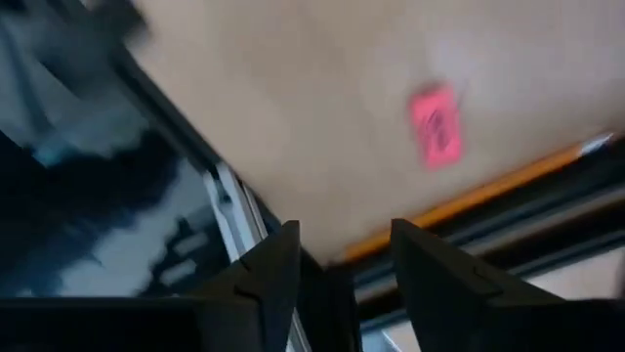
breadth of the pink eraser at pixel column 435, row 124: 2.6 cm
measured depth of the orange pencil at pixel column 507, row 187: 20.6 cm
